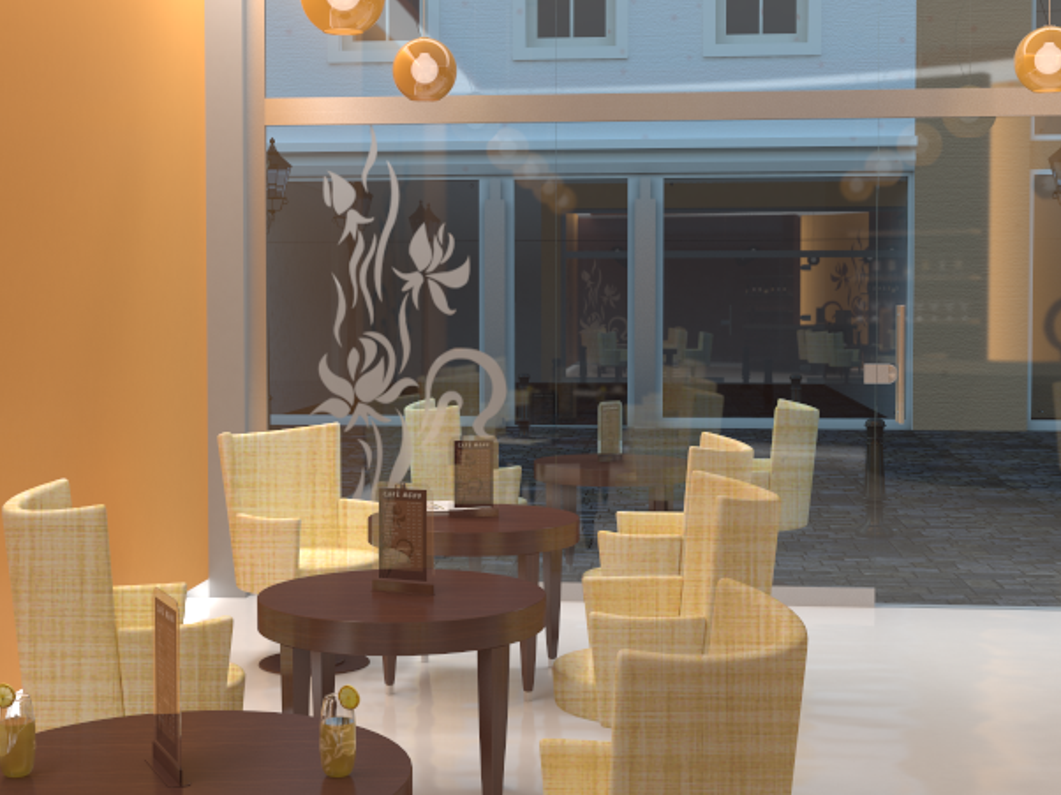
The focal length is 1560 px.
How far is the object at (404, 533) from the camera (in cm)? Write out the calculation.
Edges: (409, 487), (404, 591)
Real size ≈ 31.5 cm
Apparent size = √((409 - 404)² + (591 - 487)²) = 104 px
Depth = focal length × real size / apparent size = 1560 × 31.5 / 104 = 472.5 cm
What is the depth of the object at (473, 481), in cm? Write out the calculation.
Edges: (477, 436), (477, 516)
Real size ≈ 32.9 cm
Apparent size = 516 - 436 = 80 px
Depth = focal length × real size / apparent size = 1560 × 32.9 / 80 = 641.5 cm
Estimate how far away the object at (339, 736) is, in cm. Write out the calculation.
Edges: (342, 685), (335, 777)
Real size ≈ 17.2 cm
Apparent size = √((342 - 335)² + (777 - 685)²) = 92 px
Depth = focal length × real size / apparent size = 1560 × 17.2 / 92 = 291.7 cm
